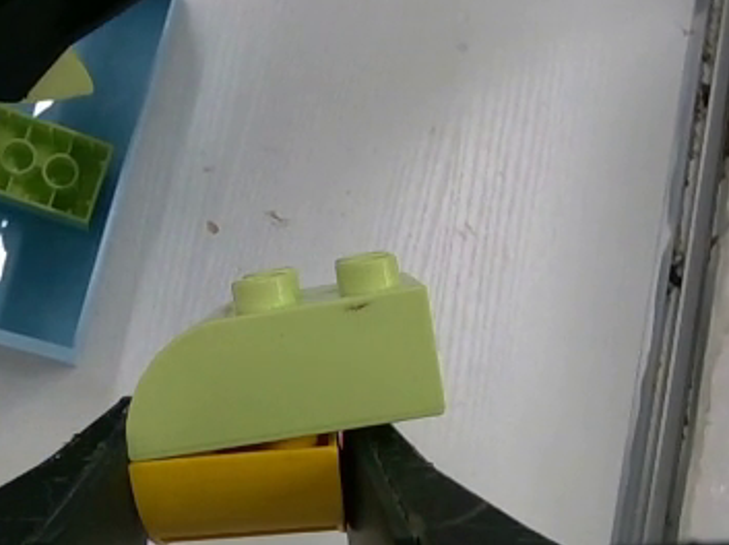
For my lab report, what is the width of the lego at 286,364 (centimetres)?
approx. 2.4 centimetres
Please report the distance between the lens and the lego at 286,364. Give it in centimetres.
approx. 11.5 centimetres
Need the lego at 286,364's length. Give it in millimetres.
approx. 42 millimetres
